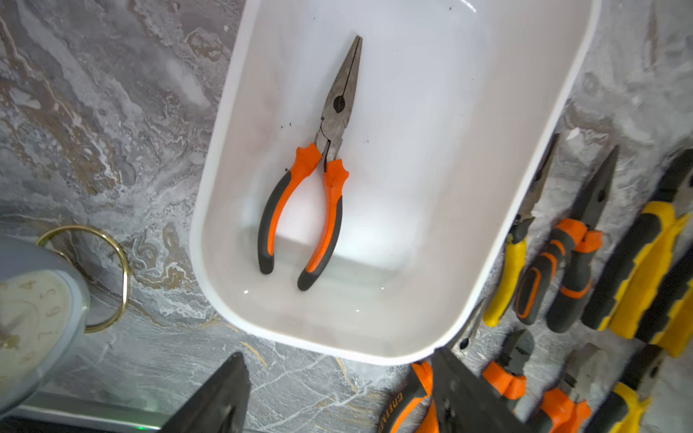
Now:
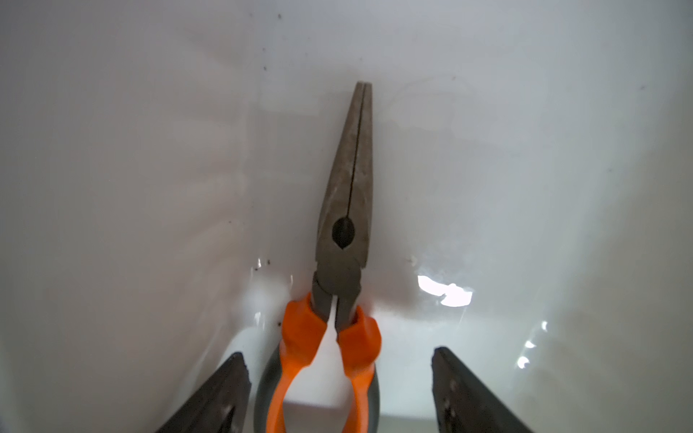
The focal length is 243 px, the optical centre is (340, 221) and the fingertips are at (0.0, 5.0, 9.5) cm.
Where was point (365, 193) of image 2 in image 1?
[353, 86]
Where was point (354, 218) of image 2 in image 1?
[346, 98]
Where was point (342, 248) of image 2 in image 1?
[337, 112]
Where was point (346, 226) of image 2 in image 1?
[341, 101]
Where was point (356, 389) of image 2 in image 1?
[331, 200]
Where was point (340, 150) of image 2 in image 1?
[344, 63]
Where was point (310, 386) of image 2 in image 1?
[296, 224]
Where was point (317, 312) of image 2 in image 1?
[317, 147]
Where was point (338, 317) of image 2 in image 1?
[327, 156]
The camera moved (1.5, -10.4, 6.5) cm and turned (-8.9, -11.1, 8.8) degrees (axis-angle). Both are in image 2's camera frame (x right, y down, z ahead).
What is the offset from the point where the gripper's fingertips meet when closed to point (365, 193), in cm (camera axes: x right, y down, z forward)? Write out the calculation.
Match in image 1: (353, 86)
Lens distortion: small, but non-square pixels can throw off triangulation
Depth ≈ 7.7 cm
Right of the camera = (x - centre x) * depth / focal length = (365 - 340) * 7.7 / 243 = 0.8 cm
Down from the camera = (y - centre y) * depth / focal length = (193 - 221) * 7.7 / 243 = -0.9 cm
From the fingertips = (right, down, depth) - fingertips = (0.8, -0.9, 7.7) - (0.0, 5.0, 9.5) = (0.8, -5.9, -1.8) cm
Is that point where the fingertips would close? no
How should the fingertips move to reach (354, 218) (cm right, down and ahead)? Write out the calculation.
Match in image 1: (346, 98)
Lens distortion: small, but non-square pixels can throw off triangulation
Depth ≈ 7.9 cm
Right of the camera = (x - centre x) * depth / focal length = (354 - 340) * 7.9 / 243 = 0.5 cm
Down from the camera = (y - centre y) * depth / focal length = (218 - 221) * 7.9 / 243 = -0.1 cm
From the fingertips = (right, down, depth) - fingertips = (0.5, -0.1, 7.9) - (0.0, 5.0, 9.5) = (0.5, -5.1, -1.6) cm
Is that point where the fingertips would close? no
